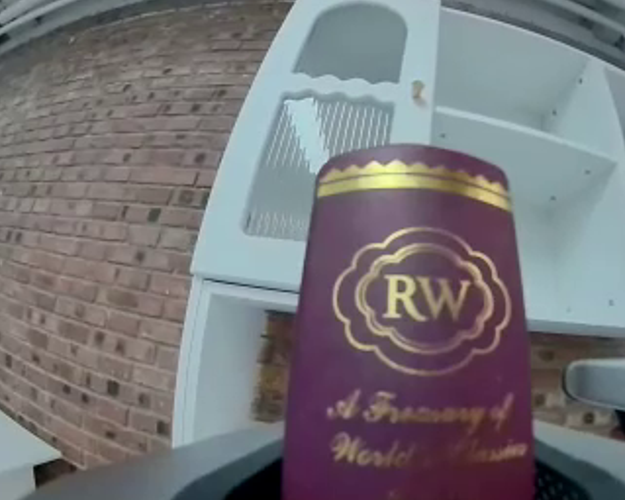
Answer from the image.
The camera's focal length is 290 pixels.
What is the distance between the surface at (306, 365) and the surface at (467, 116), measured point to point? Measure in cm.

49.6 centimeters

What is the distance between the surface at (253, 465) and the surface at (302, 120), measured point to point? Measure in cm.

46.0 centimeters

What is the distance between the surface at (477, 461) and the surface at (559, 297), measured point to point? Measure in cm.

68.7 centimeters

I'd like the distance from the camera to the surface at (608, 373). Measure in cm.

9.3 centimeters

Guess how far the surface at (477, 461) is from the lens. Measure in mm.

50 millimeters

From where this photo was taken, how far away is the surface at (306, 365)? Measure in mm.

72 millimeters

